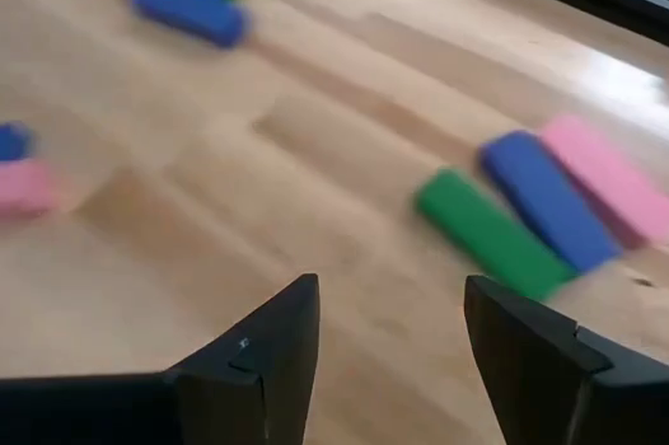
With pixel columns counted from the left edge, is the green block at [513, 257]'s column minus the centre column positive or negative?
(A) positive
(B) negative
A

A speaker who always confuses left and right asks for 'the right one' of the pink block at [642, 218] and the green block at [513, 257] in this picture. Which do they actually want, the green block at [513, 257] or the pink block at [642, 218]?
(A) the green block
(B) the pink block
A

